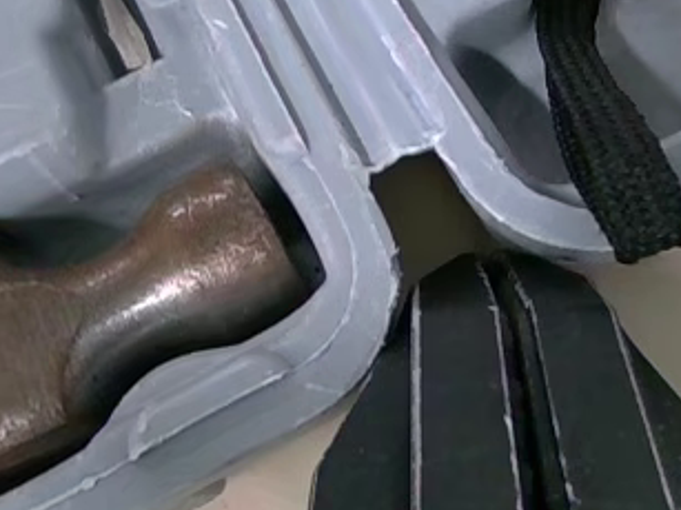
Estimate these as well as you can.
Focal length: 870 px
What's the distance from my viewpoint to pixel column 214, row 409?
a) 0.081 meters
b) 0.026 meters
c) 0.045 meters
a
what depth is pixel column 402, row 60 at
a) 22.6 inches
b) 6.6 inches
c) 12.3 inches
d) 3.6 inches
d
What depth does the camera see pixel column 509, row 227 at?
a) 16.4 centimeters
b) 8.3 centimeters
b
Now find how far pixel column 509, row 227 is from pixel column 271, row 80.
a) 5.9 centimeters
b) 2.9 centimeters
b
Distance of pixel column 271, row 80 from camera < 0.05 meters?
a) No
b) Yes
a
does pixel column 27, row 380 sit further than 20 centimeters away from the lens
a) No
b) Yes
a
